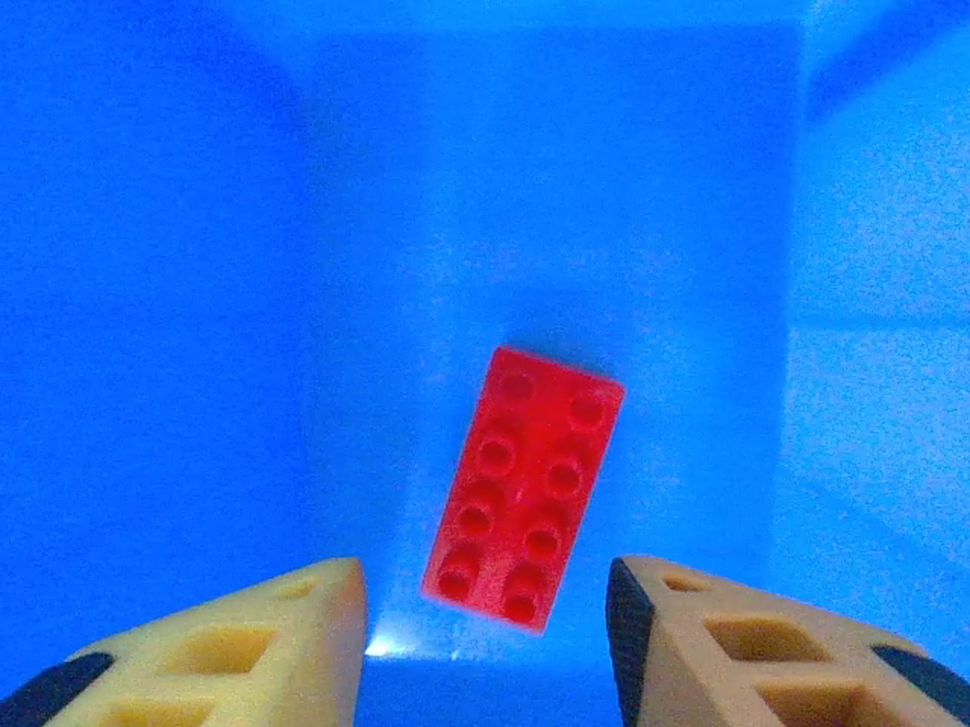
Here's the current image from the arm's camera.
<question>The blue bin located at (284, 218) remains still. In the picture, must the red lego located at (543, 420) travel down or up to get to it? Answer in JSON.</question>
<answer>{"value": "up"}</answer>
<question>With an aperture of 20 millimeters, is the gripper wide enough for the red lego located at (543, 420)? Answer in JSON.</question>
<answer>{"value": false}</answer>
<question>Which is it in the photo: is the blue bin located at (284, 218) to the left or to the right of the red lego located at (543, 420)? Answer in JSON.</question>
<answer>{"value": "left"}</answer>
